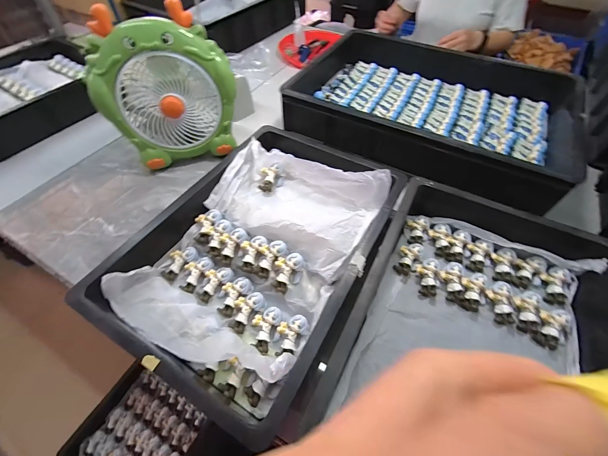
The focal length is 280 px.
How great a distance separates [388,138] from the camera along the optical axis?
572mm

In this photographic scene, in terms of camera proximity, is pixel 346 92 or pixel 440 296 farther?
pixel 346 92

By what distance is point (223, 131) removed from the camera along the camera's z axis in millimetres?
607

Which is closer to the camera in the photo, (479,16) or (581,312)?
(581,312)

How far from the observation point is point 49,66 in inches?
33.08

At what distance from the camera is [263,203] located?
48.2 centimetres

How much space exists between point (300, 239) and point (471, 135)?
47.5cm

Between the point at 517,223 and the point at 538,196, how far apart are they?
2.37 inches

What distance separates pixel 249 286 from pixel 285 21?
43.70 inches

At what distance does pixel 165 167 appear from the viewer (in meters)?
0.625

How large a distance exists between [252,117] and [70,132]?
0.502 m

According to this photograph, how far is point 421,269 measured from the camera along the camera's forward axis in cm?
45.5

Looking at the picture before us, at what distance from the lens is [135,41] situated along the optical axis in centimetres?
45.6

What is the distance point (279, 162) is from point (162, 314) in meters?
0.314

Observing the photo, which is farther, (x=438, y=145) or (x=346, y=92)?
(x=346, y=92)

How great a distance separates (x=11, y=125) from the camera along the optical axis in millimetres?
668

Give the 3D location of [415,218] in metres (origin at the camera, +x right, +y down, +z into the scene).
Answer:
(0.207, -0.018, 0.516)

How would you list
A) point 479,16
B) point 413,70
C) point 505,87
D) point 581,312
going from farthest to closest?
point 479,16 > point 413,70 > point 505,87 > point 581,312

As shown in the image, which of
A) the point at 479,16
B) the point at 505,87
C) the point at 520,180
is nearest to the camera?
the point at 520,180

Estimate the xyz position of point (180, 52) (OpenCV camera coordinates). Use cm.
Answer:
(-21.7, -30.9, 48.8)

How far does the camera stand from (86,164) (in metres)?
0.656

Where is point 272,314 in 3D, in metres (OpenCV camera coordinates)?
(-0.045, 0.123, 0.398)

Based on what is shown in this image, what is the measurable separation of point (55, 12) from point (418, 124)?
1423 millimetres
